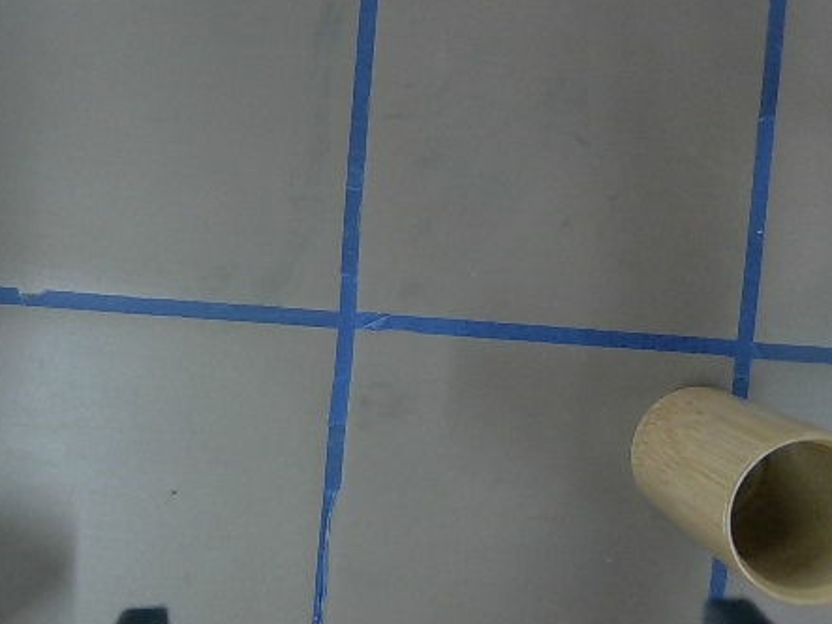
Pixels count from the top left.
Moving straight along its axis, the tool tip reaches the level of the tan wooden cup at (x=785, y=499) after 31.6 centimeters.
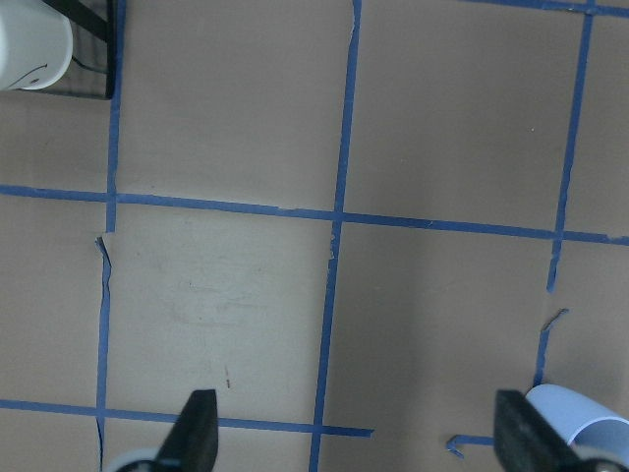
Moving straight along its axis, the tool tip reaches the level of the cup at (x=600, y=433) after 28.2 centimeters.
